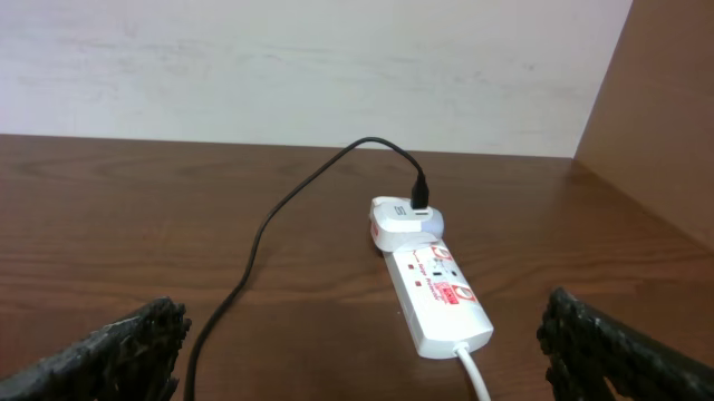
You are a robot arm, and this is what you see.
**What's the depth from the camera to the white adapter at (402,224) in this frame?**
34.7 centimeters

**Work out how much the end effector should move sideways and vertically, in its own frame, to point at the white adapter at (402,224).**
right: 4.5 centimeters and down: 9.5 centimeters

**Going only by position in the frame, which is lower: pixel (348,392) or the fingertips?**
pixel (348,392)

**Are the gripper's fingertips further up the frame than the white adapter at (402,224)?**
no

